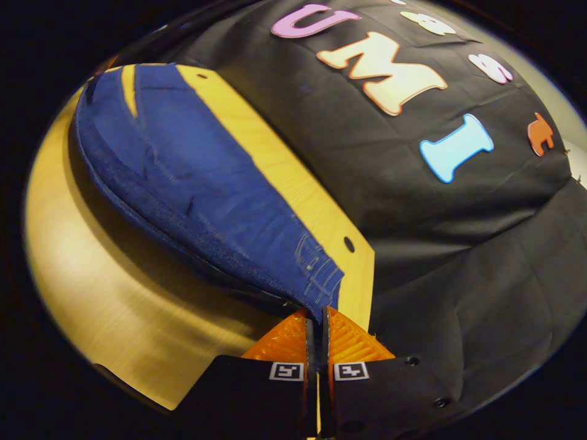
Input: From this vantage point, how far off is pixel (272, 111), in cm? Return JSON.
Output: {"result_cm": 56.1}
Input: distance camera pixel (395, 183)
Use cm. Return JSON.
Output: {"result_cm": 55.7}
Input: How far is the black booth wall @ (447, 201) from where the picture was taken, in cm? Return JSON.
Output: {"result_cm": 52.7}
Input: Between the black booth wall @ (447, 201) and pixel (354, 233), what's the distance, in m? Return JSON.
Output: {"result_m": 0.372}
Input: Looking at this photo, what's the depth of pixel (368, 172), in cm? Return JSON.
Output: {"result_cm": 56.6}
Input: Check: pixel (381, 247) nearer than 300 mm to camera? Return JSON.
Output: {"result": false}
